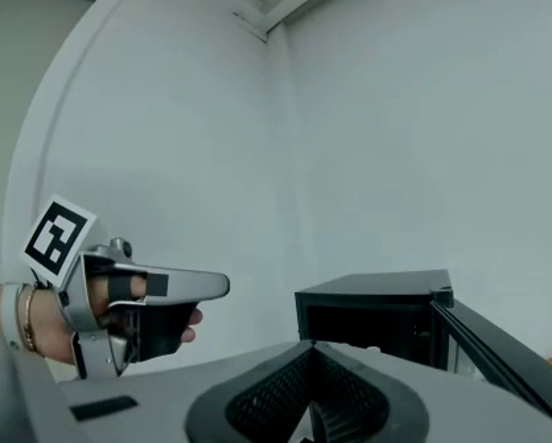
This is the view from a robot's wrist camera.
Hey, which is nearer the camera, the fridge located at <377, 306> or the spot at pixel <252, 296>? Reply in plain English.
Looking at the fridge located at <377, 306> and the spot at pixel <252, 296>, the camera sits closer to the fridge located at <377, 306>.
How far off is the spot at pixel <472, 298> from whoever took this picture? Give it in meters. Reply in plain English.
Relative to the camera, the spot at pixel <472, 298> sits at a depth of 0.42 meters.
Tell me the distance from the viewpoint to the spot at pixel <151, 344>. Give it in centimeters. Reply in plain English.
The spot at pixel <151, 344> appears at a camera distance of 18 centimeters.
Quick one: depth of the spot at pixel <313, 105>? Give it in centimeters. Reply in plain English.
In camera coordinates, the spot at pixel <313, 105> has a depth of 93 centimeters.
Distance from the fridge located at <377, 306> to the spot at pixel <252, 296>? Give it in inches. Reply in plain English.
The estimated distance from the fridge located at <377, 306> to the spot at pixel <252, 296> is 23 inches.
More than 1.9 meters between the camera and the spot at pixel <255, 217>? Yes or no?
no
